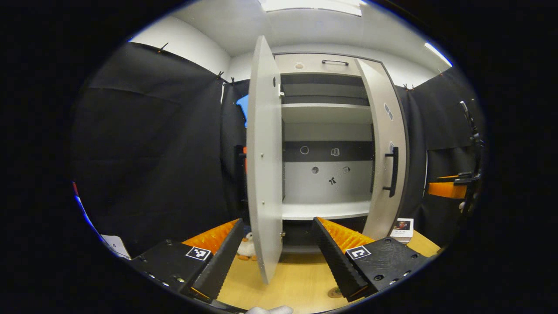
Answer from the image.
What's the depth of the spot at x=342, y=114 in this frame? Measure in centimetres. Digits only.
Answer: 51.2
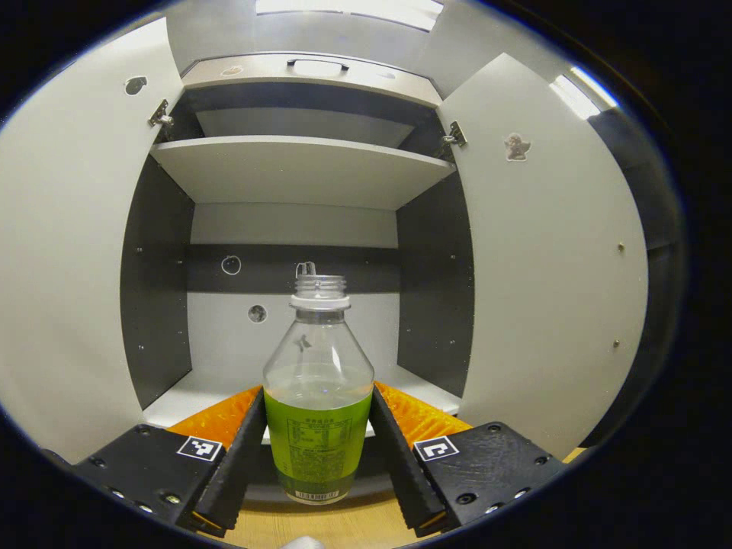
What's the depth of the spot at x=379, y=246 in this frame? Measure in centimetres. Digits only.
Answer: 56.5
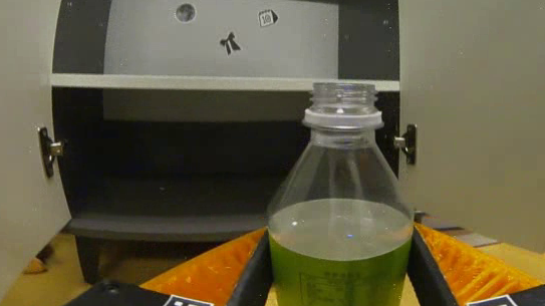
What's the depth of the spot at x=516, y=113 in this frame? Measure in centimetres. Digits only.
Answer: 22.9
